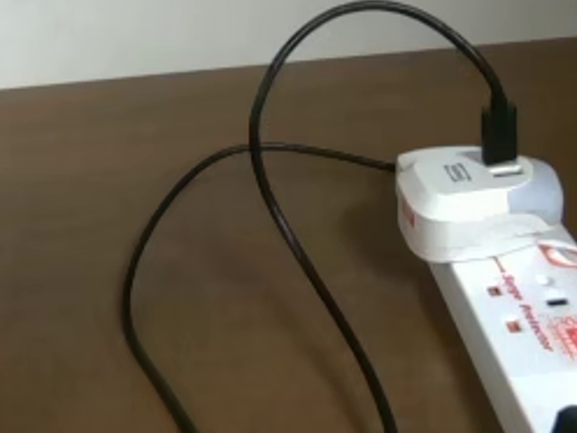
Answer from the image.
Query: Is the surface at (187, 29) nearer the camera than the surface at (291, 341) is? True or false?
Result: False.
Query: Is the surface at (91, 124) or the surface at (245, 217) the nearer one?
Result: The surface at (245, 217).
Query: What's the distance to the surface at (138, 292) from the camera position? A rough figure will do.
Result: Roughly 38 centimetres.
